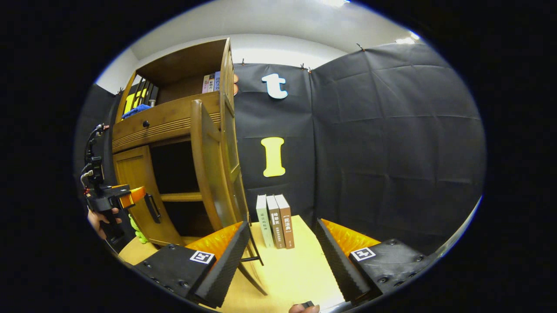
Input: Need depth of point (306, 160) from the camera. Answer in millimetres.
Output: 1141 mm
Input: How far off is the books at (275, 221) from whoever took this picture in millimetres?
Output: 520 mm
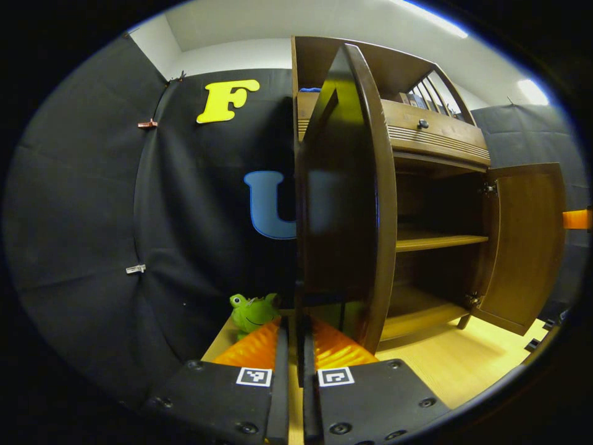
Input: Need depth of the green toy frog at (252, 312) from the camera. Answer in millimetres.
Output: 468 mm
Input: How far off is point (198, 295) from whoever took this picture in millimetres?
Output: 796 mm
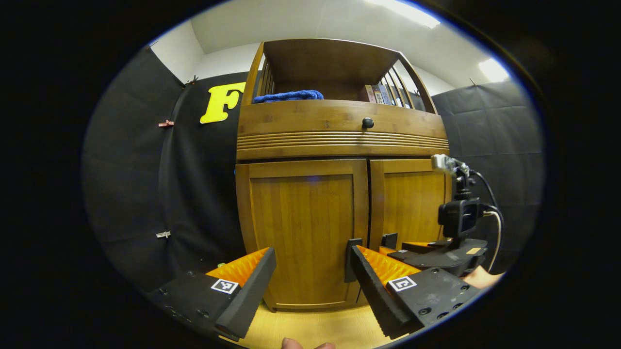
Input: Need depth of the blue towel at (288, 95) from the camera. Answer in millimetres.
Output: 358 mm
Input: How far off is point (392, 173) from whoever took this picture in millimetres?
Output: 318 mm
